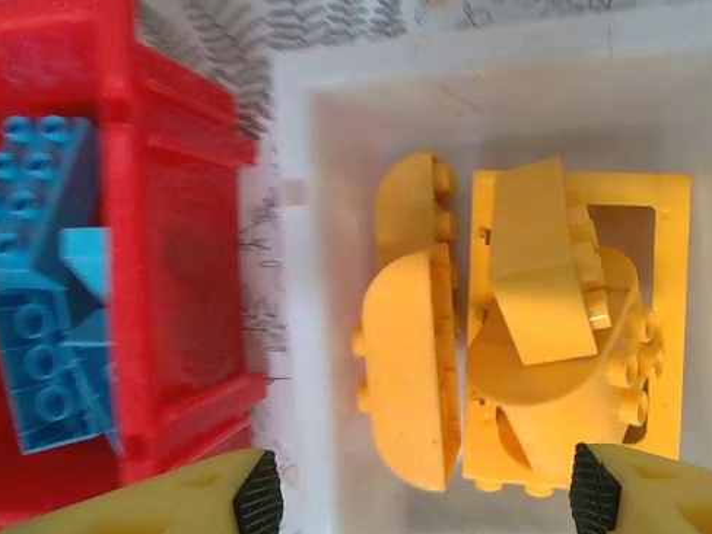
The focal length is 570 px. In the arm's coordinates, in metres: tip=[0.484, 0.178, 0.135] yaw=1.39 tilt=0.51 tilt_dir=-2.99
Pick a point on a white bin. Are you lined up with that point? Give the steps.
White bin: pixel (687, 89)
Where the gripper would land: (467, 387)
Gap right in the image ≈ 0.060 m
Gap up in the image ≈ 0.079 m
Image right, in the arm's axes = (cos(yaw), sin(yaw)) = (cos(1.39), sin(1.39)) = (0.180, 0.984)
Image up, in the arm's axes = (-sin(yaw), cos(yaw)) = (-0.984, 0.180)
Move = gap right × image right + gap up × image up = 0.060 × (0.180, 0.984) + 0.079 × (-0.984, 0.180) = (-0.067, 0.073) m
Target = tip + move = (0.484, 0.178) + (-0.067, 0.073) = (0.417, 0.251) m
Distance to move = √((-0.067)² + 0.073²) = 0.099 m
Lined up (within 0.02 m)? 0.099 ≥ 0.02, so no
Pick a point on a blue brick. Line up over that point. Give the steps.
Blue brick: pixel (40, 190)
Where the gripper would land: (467, 387)
Gap right in the image ≈ -0.153 m
Gap up in the image ≈ 0.066 m
Image right, in the arm's axes = (cos(yaw), sin(yaw)) = (cos(1.39), sin(1.39)) = (0.180, 0.984)
Image up, in the arm's axes = (-sin(yaw), cos(yaw)) = (-0.984, 0.180)
Move = gap right × image right + gap up × image up = -0.153 × (0.180, 0.984) + 0.066 × (-0.984, 0.180) = (-0.092, -0.139) m
Target = tip + move = (0.484, 0.178) + (-0.092, -0.139) = (0.392, 0.039) m
Distance to move = √((-0.092)² + (-0.139)²) = 0.167 m
Lined up to begin with (within 0.02 m)? 0.167 ≥ 0.02, so no
